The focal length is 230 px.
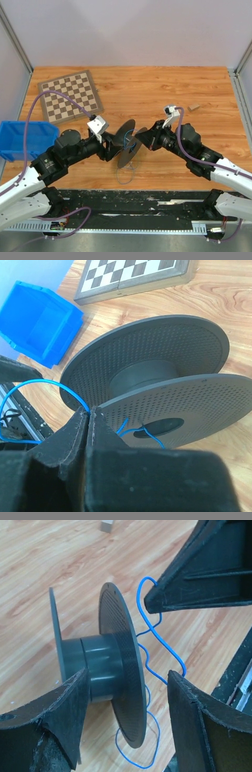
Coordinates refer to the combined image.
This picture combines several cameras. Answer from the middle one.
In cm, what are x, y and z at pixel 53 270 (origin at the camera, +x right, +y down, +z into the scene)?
(-22.3, -35.7, 66.5)

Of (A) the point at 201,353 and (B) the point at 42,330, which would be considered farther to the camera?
(B) the point at 42,330

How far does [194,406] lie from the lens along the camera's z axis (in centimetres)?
20.4

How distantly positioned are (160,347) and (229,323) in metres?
0.185

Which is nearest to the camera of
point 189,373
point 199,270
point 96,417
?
point 96,417

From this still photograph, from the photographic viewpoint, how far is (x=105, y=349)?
0.207 m

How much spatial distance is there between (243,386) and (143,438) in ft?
0.337

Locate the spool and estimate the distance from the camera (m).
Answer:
[170, 365], 0.238 m

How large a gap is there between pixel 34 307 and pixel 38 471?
0.687 metres

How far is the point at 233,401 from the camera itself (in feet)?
0.692

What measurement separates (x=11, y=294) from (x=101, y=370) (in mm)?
511

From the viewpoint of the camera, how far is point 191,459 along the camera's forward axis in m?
0.034

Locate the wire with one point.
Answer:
(43, 380)

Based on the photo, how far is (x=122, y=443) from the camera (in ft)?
0.278

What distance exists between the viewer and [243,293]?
35.5 centimetres

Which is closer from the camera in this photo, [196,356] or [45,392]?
[196,356]

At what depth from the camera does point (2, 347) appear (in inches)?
25.78

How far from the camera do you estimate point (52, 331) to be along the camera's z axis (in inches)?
23.51

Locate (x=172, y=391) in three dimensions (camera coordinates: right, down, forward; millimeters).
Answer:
(34, 4, 178)
